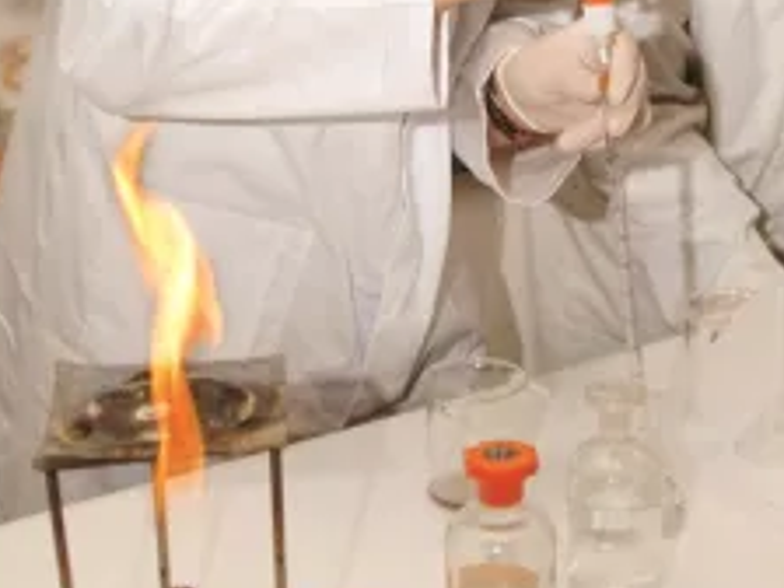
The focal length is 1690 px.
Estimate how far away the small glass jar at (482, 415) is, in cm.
123.8
